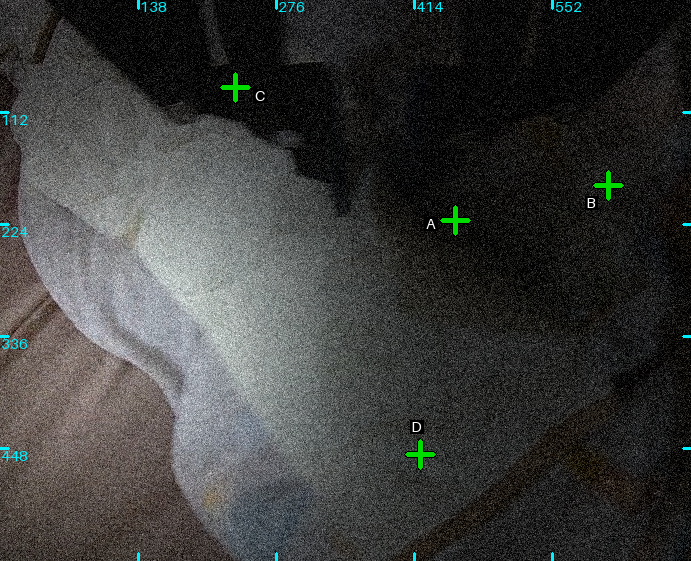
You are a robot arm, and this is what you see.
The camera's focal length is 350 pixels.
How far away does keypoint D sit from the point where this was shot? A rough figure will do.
about 11 cm
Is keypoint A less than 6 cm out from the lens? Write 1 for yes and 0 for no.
0
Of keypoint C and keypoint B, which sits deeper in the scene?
keypoint B
